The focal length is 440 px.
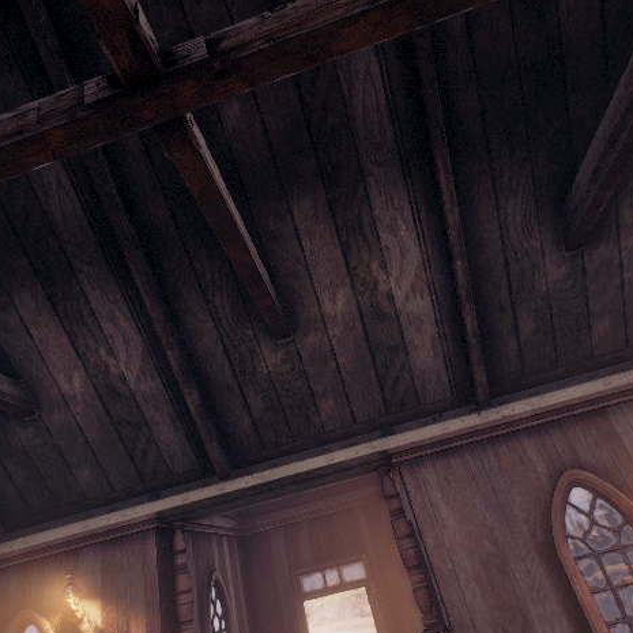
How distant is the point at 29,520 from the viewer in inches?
264

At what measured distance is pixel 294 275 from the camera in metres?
5.92

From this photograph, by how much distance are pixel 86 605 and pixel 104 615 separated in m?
0.35

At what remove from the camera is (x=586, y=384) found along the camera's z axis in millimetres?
6278

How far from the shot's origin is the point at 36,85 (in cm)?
517

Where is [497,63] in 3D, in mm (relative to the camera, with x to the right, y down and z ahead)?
(2084, -2915, 5422)

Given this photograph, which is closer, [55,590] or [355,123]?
[355,123]

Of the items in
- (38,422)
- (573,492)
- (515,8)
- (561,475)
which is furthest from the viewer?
(573,492)

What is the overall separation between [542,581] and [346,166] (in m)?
5.66

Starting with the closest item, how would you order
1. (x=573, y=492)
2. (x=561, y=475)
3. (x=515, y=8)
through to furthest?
1. (x=515, y=8)
2. (x=561, y=475)
3. (x=573, y=492)

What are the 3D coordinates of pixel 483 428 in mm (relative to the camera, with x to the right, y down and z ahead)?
(2353, 1600, 6203)

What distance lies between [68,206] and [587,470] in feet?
24.9

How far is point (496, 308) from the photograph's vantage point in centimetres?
619

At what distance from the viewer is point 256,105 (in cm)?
537

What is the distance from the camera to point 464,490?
233 inches

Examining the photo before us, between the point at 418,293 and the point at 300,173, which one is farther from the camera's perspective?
the point at 418,293

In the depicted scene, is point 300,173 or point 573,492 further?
point 573,492

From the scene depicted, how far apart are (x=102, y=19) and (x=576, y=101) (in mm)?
5338

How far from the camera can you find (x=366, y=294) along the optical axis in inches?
238

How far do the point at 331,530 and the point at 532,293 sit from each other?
668cm

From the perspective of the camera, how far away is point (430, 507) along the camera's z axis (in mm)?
5889

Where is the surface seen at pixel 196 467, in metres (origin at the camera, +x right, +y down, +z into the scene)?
(-1.89, 2.39, 6.60)

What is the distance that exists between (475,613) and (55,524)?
642 centimetres
